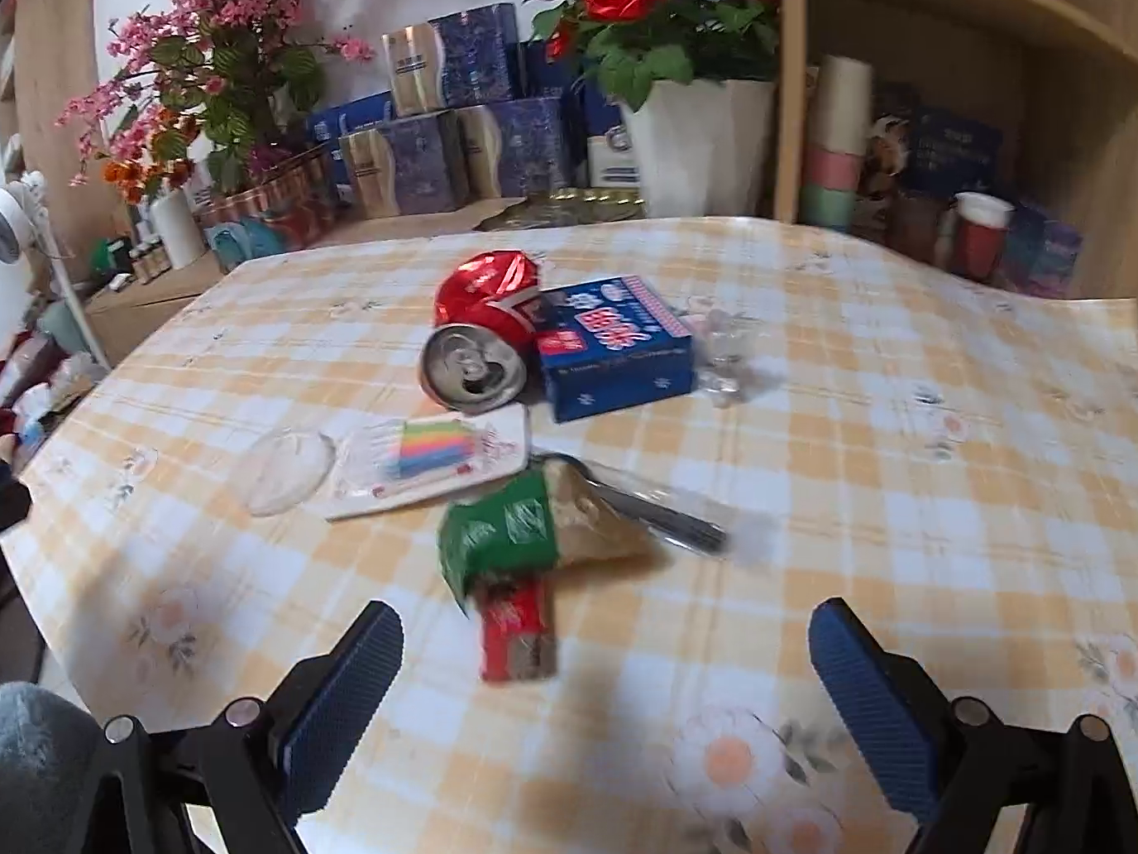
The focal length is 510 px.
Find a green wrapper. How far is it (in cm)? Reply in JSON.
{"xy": [500, 533], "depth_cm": 17.1}
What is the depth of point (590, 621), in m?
0.188
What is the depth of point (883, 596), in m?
0.185
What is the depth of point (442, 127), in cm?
61.1
